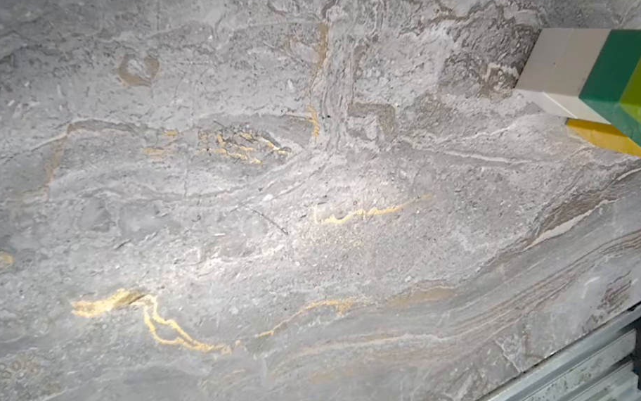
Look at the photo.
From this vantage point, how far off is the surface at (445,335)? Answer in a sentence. The distance between the lens and the surface at (445,335) is 28.8 cm.
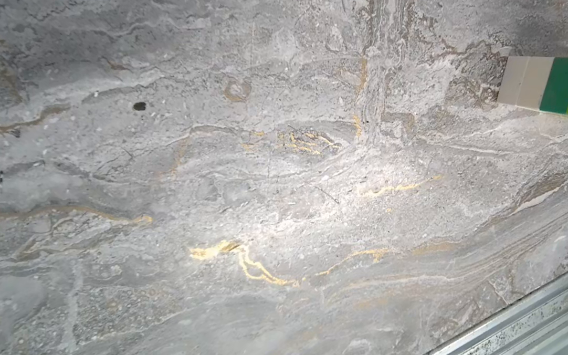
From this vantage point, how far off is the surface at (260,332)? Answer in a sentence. The distance between the lens and the surface at (260,332) is 25.1 cm.
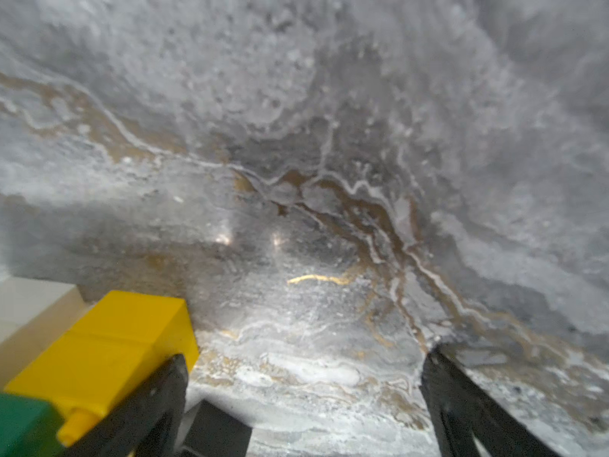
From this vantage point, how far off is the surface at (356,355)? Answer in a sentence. The distance between the lens and the surface at (356,355) is 10.1 cm.
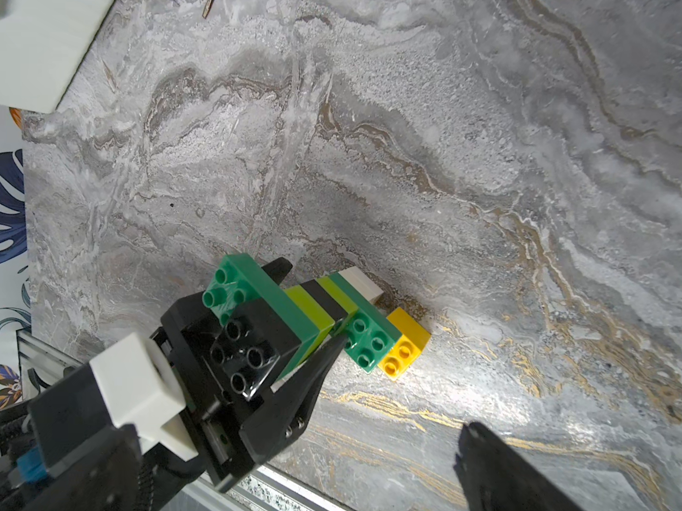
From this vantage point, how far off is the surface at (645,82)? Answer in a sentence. The distance between the lens and the surface at (645,82) is 20.9 cm.
